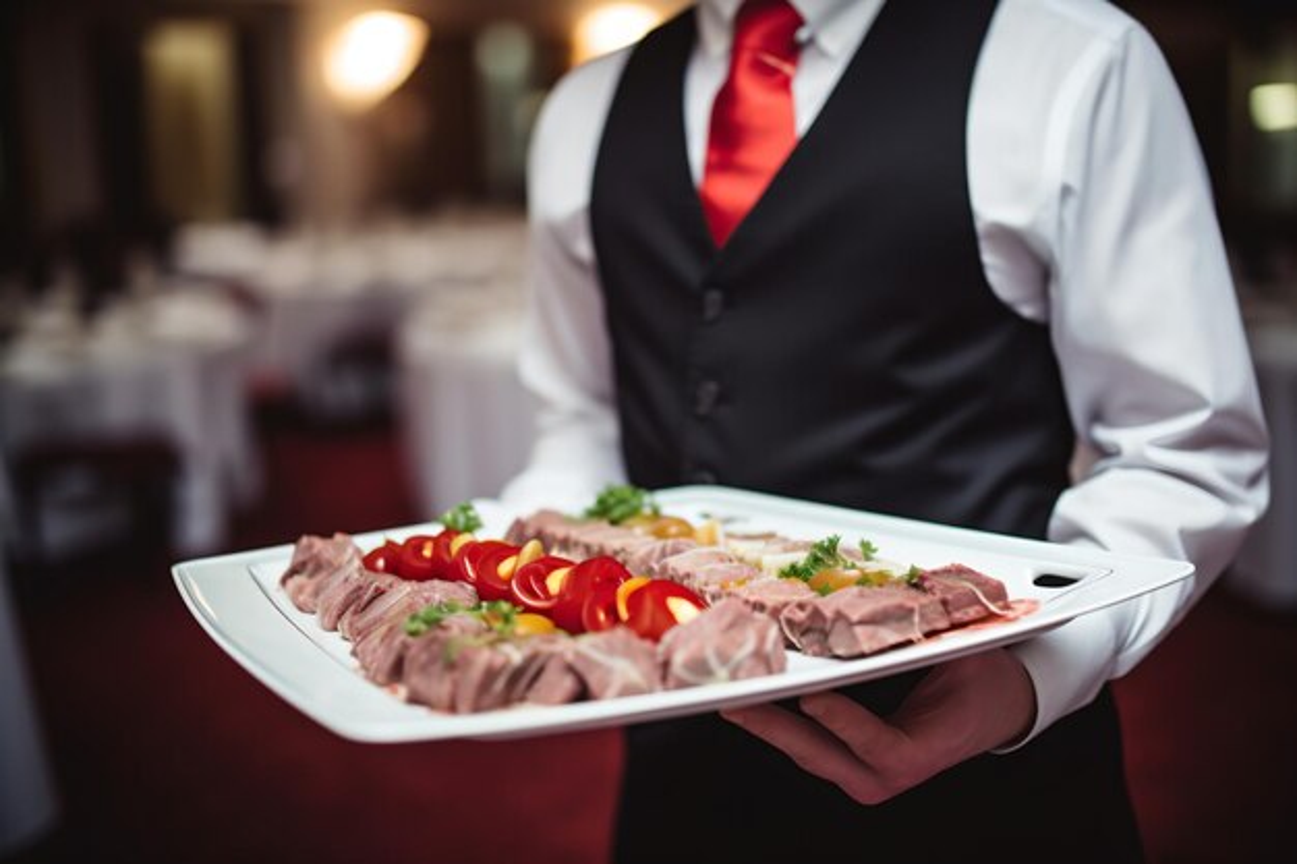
Q: Guess how far the parsley garnish at 836,562 is from the lens. In mm, please. Just the number.
A: 959
Q: Find the distance between the sliced roast meat at 862,620 and the camera. In mm, please. Just the number.
A: 858
Q: How much is the distance from the shirt cuff at 1068,668 to the parsley garnish at 836,562 (mm)? Just the number.
A: 124
Q: what is distance of the spot at pixel 933,500 to the camera
In mm, please. Just the number.
A: 1090
